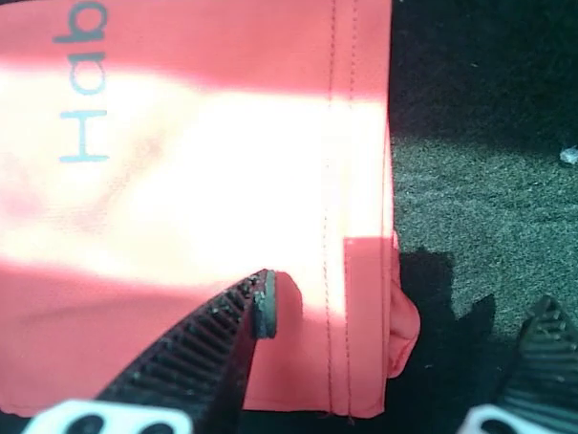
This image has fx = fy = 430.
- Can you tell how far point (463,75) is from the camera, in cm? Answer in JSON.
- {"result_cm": 15.7}
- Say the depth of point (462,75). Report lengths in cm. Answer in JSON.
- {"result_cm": 15.7}
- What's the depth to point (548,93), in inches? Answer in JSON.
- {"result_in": 6.2}
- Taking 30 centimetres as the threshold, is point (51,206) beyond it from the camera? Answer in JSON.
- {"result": false}
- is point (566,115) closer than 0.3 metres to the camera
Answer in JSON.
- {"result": true}
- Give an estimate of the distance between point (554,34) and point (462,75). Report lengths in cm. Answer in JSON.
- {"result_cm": 3.3}
